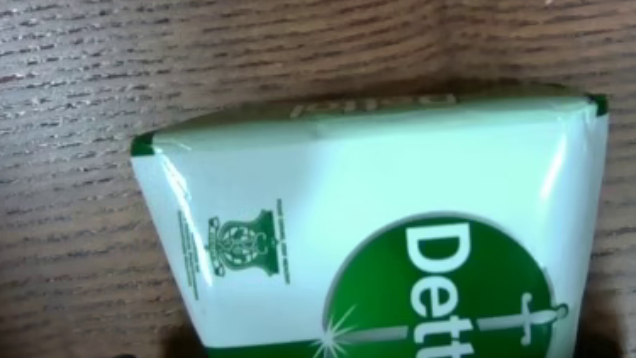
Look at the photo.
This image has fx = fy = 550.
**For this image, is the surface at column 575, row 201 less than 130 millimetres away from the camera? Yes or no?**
yes

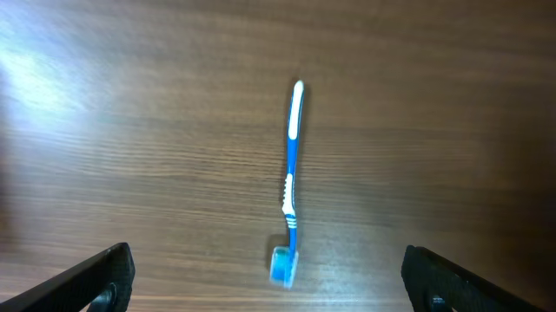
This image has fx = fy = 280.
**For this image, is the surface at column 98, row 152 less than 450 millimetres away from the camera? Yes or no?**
yes

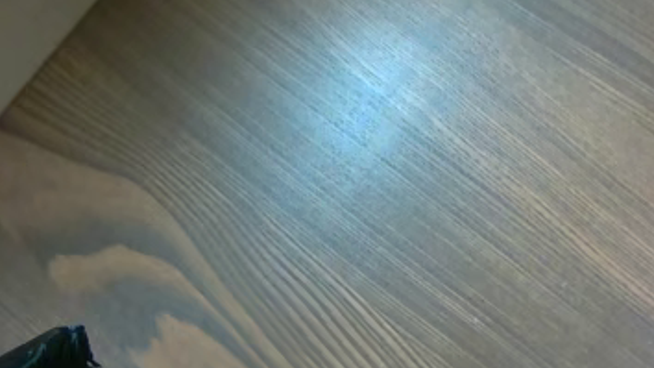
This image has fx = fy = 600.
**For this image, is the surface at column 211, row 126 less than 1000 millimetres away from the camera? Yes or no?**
yes

